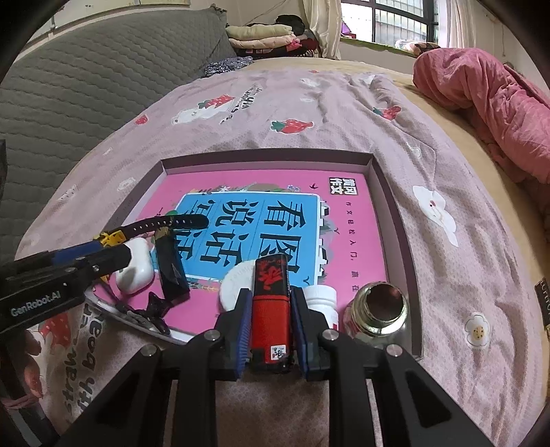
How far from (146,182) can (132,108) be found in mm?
656

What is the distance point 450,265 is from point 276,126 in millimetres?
329

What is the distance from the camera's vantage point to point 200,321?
147 mm

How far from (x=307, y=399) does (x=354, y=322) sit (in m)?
0.06

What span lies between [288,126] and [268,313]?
32.2 cm

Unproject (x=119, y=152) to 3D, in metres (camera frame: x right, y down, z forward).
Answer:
(-0.360, -0.205, 0.364)

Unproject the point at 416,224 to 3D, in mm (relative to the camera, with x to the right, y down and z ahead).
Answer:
(152, -17, 187)

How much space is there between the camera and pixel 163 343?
13.8cm

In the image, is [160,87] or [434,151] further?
[160,87]

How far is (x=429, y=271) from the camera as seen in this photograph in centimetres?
15.7

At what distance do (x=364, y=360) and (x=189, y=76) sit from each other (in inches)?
50.14

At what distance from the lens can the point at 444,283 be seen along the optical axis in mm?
142

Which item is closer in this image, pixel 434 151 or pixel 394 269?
pixel 394 269

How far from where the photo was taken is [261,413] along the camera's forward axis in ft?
0.34

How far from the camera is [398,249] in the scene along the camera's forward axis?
0.490 feet

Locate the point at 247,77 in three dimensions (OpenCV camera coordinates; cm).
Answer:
(-9.0, -57.2, 57.2)

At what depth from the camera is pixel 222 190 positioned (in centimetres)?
24.4

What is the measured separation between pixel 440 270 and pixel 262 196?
0.660 ft

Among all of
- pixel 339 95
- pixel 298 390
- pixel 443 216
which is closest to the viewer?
pixel 298 390

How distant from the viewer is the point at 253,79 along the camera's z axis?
1.782ft

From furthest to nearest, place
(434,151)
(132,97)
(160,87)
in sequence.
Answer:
(160,87)
(132,97)
(434,151)

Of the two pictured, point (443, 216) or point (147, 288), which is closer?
point (147, 288)

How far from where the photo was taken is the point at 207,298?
15.8 cm
